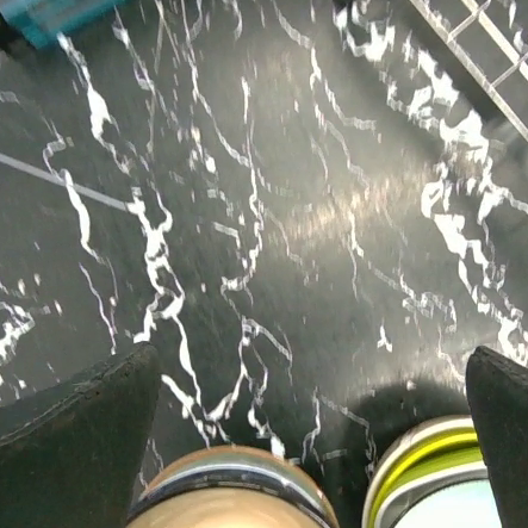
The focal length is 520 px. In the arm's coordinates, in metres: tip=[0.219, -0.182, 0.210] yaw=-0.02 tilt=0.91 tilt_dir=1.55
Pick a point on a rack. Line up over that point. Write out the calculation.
Rack: pixel (495, 44)
Where the gripper would land: (313, 327)
Error right in the picture ≈ 0.121 m
Error up in the picture ≈ 0.190 m
Picture right, in the arm's axes = (cos(yaw), sin(yaw)) = (cos(-0.02), sin(-0.02)) = (1.000, -0.020)
Picture up, in the arm's axes = (-sin(yaw), cos(yaw)) = (0.020, 1.000)
Move = error right · picture right + error up · picture up = 0.121 · (1.000, -0.020) + 0.190 · (0.020, 1.000) = (0.125, 0.188) m
Goal = tip + move = (0.219, -0.182) + (0.125, 0.188) = (0.344, 0.006) m
Length of the move = √(0.125² + 0.188²) = 0.226 m
Lined up already (within 0.02 m)? 0.226 ≥ 0.02, so no
